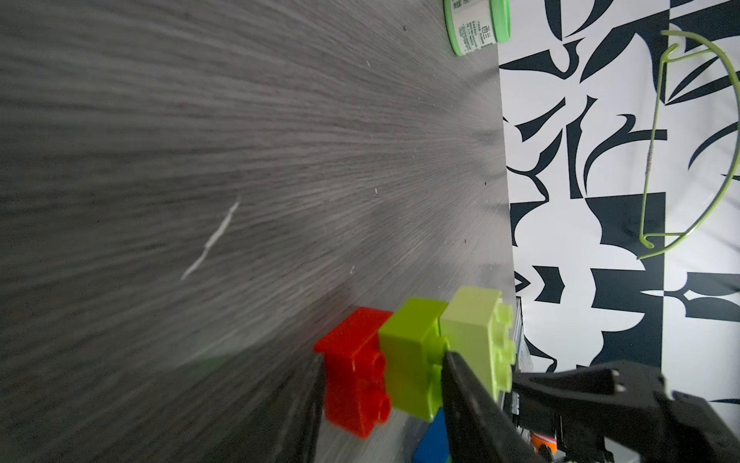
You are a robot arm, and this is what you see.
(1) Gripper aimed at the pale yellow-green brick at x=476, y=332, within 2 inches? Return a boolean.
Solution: true
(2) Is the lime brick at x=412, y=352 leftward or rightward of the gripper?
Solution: right
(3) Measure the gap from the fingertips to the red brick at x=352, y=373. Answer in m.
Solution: around 0.014 meters
